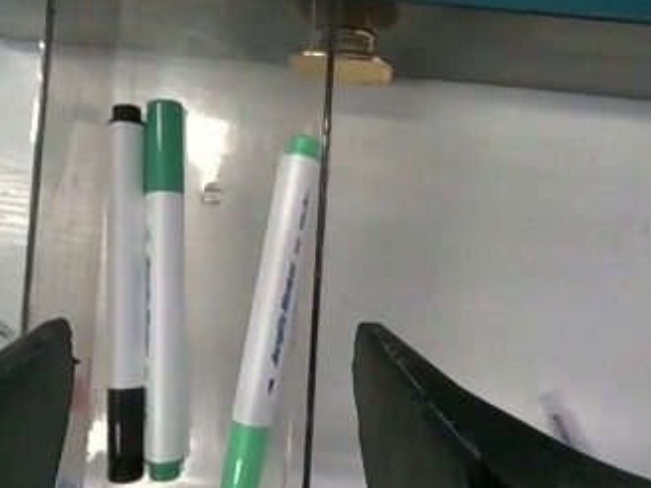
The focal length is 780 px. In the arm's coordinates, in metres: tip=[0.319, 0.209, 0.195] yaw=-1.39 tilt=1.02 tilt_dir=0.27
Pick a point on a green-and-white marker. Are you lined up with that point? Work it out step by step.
Green-and-white marker: pixel (288, 235)
Where the gripper would land if it went straight down: (268, 344)
Error right in the picture ≈ 0.006 m
Error up in the picture ≈ 0.034 m
Picture right, in the arm's axes = (cos(yaw), sin(yaw)) = (cos(-1.39), sin(-1.39)) = (0.180, -0.984)
Picture up, in the arm's axes = (-sin(yaw), cos(yaw)) = (0.984, 0.180)
Move = error right · picture right + error up · picture up = 0.006 · (0.180, -0.984) + 0.034 · (0.984, 0.180) = (0.035, 0.000) m
Target = tip + move = (0.319, 0.209) + (0.035, 0.000) = (0.354, 0.209) m
Length of the move = √(0.035² + 0.000²) = 0.035 m
Lined up (within 0.02 m)? 0.035 ≥ 0.02, so no
